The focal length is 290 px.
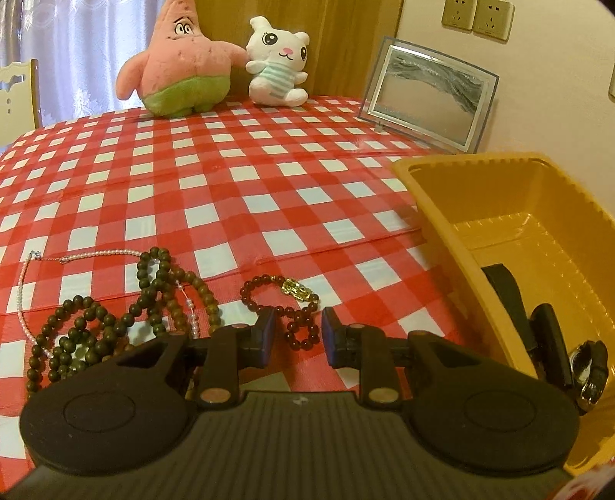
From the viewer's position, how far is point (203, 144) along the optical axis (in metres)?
0.331

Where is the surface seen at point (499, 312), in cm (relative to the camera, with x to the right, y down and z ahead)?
(9.9, 3.5, 11.4)

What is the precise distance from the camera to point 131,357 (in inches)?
2.77

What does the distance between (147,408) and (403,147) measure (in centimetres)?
45.5

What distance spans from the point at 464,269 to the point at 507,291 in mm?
59

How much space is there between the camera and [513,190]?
0.241 metres

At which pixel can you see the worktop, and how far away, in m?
[231, 185], 0.266 m

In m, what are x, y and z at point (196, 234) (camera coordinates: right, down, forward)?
(-0.080, -0.006, 0.212)

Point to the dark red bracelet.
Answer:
(288,312)

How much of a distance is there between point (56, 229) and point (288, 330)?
221 millimetres

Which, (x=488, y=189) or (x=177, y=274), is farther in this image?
(x=488, y=189)

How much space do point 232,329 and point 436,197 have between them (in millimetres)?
216

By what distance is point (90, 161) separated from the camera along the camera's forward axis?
0.278m

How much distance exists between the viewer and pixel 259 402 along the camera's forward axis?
5.8cm

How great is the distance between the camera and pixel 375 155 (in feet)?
1.214

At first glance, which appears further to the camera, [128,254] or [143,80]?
[143,80]

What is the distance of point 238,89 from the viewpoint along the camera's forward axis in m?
0.461

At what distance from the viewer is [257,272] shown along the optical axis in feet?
0.622

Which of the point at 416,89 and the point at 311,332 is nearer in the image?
the point at 311,332
